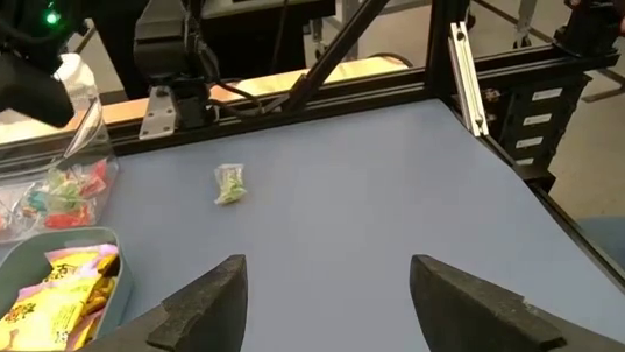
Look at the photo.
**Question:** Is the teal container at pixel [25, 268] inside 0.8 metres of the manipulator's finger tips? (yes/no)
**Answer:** Yes

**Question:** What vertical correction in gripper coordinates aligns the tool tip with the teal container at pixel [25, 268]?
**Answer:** Down by 0.110 metres

